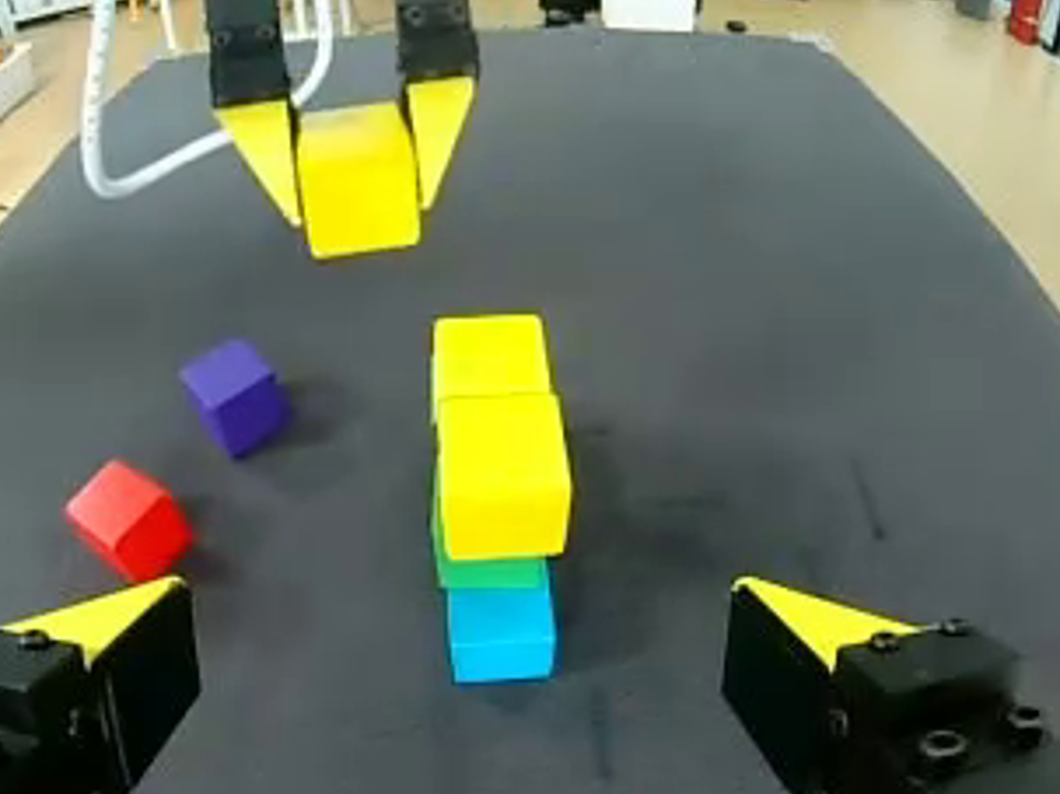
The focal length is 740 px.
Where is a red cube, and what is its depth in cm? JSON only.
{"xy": [127, 515], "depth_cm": 22.9}
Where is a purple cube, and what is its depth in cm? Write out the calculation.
Location: (236, 390)
Endpoints: (210, 354), (266, 438)
Size in the image = sqrt((266 - 210)**2 + (438 - 354)**2) = 101 px
Physical size ~ 4.1 cm
Distance from the camera = focal length * physical size / size in the image = 740 * 4.1 / 101 = 30.0 cm
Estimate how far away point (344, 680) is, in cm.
21.4
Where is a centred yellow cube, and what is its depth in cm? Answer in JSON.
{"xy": [509, 480], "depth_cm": 16.7}
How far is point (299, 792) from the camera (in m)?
0.185
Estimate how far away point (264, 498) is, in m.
0.270
